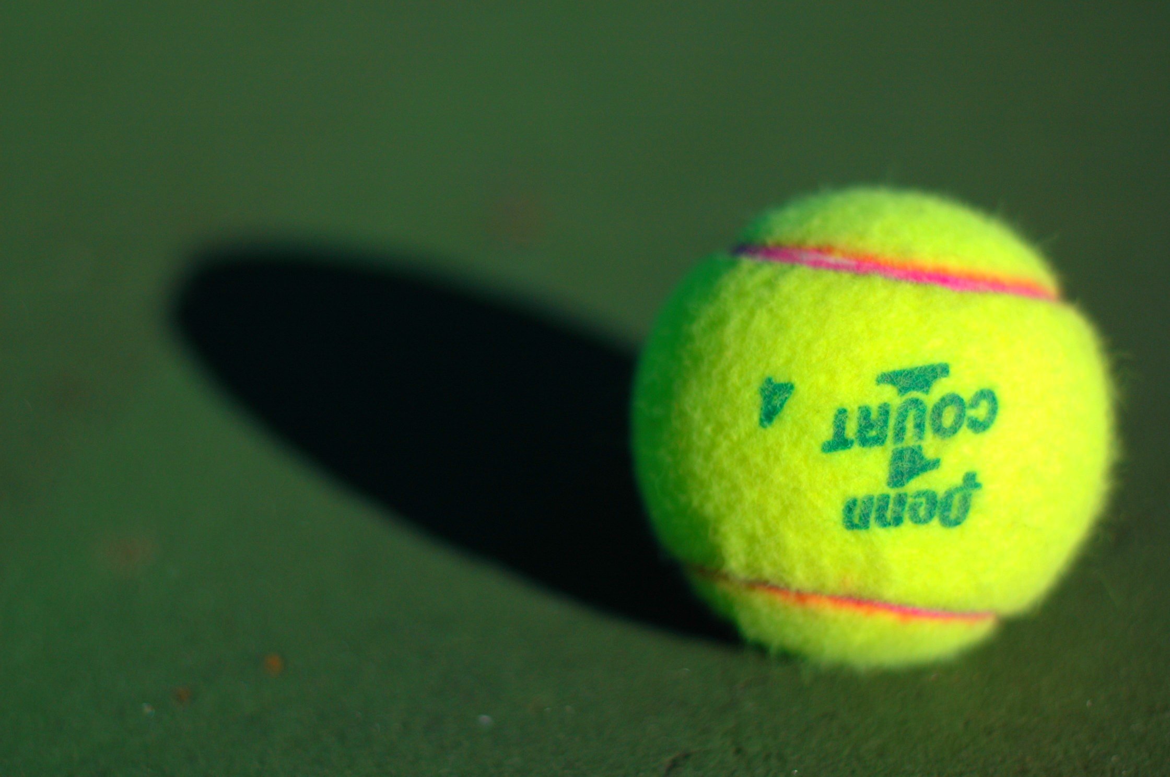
> Distance of the tennis ball at [872, 427] from the lens (centimetres)? Round it. Reply in plain English.
The camera is separated from the tennis ball at [872, 427] by 22 cm.
> Does the point at [359, 441] lie farther from the camera than the point at [325, 635]?
Yes.
> Depth to the point at [569, 566], please. (Unit: centimetres) Round it. Reply in plain English.
The point at [569, 566] has a depth from the camera of 26 cm.
> Depth reading at the point at [529, 483] (centimetres)? Round it. Reply in plain English.
The range from the camera to the point at [529, 483] is 28 cm.
